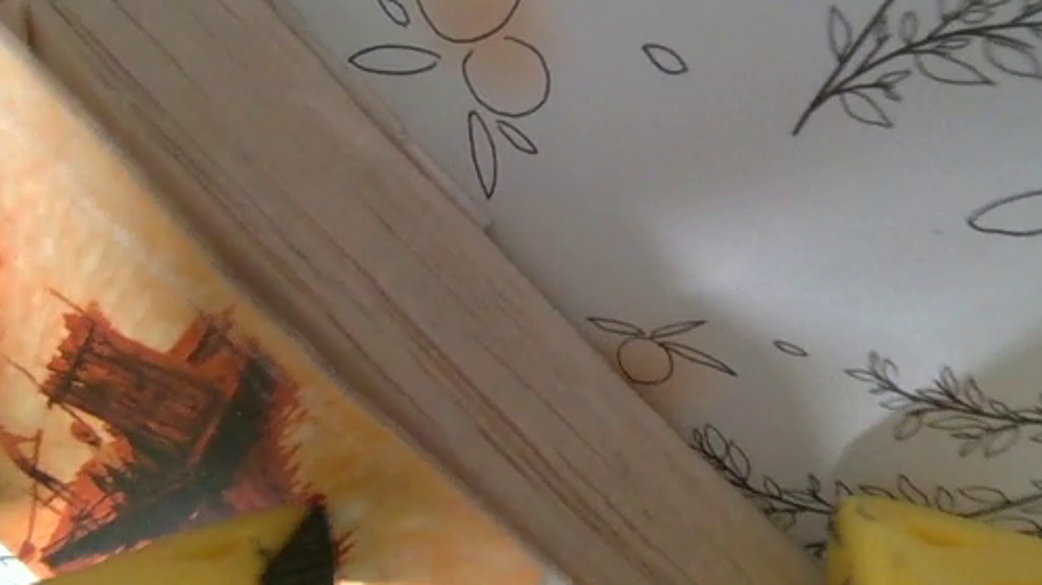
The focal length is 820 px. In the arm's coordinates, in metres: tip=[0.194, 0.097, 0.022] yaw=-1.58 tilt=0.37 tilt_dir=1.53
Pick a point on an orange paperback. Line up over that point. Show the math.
Orange paperback: pixel (123, 375)
Where the gripper would land: (577, 538)
Gap right in the image ≈ -0.050 m
Gap up in the image ≈ 0.019 m
Image right, in the arm's axes = (cos(yaw), sin(yaw)) = (cos(-1.58), sin(-1.58)) = (-0.009, -1.000)
Image up, in the arm's axes = (-sin(yaw), cos(yaw)) = (1.000, -0.009)
Move = gap right × image right + gap up × image up = -0.050 × (-0.009, -1.000) + 0.019 × (1.000, -0.009) = (0.019, 0.050) m
Goal = tip + move = (0.194, 0.097) + (0.019, 0.050) = (0.213, 0.147) m
Length of the move = √(0.019² + 0.050²) = 0.053 m
Lined up already (within 0.02 m)? 0.053 ≥ 0.02, so no
